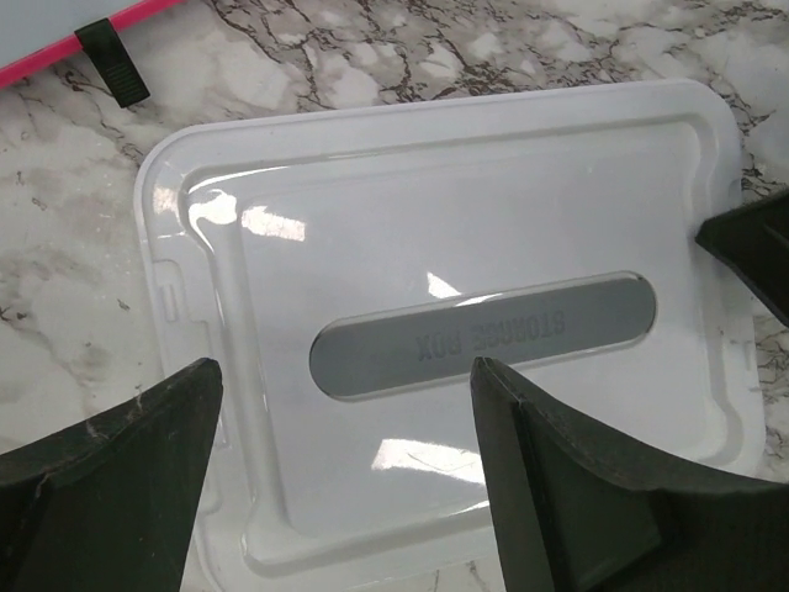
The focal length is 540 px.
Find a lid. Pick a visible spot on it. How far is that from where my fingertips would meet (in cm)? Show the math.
Where the fingertips would meet: pixel (348, 370), depth ≈ 14.9 cm
Lid: pixel (382, 241), depth ≈ 25.0 cm
Ahead = object depth − fingertip depth = 25.0 − 14.9 = 10.1 cm
Right of the fingertips ≈ 1.1 cm
Down from the fingertips ≈ -4.7 cm
Straight-line distance = √(ahead² + right² + down²) = √(10.1² + 1.1² + (-4.7)²) = 11.2 cm
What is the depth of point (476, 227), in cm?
25.4
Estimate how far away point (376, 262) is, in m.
0.249
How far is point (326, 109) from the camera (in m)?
0.243
